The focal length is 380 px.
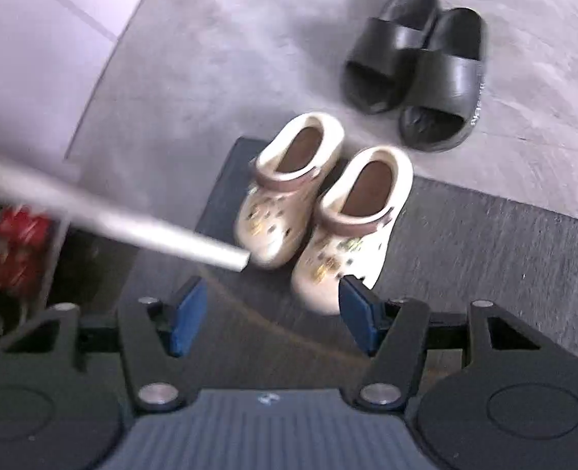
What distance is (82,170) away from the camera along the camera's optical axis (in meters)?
0.877

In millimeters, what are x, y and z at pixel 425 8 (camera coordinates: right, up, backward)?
(238, 378, -537)

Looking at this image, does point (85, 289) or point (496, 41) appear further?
point (85, 289)

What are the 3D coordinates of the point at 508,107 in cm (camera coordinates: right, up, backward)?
(33.4, 18.5, -48.5)

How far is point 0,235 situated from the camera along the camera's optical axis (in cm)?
50.0

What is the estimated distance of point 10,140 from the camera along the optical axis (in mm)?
797

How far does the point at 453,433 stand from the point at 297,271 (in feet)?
1.535

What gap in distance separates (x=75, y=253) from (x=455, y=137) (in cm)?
78.2

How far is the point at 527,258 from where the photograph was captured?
17.10 inches

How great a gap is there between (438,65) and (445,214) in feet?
0.705

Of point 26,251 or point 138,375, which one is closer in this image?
point 138,375

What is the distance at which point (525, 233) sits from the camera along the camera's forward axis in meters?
0.442

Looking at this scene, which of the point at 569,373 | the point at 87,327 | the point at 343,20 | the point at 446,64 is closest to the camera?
the point at 569,373

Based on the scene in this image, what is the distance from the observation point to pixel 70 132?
3.141 feet

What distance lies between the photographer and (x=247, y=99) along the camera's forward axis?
0.691 meters

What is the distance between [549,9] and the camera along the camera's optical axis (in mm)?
471

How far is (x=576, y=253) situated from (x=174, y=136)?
2.467 feet

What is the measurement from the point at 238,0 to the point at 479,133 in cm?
63.6

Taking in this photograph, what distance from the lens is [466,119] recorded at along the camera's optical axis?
48.5cm

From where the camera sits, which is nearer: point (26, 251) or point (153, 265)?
point (26, 251)

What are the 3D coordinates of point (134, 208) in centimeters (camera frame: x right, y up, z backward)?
(-32.4, 5.2, -75.5)

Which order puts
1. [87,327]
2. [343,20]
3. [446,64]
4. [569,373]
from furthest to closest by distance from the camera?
1. [343,20]
2. [446,64]
3. [87,327]
4. [569,373]

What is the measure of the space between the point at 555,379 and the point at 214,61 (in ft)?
2.735
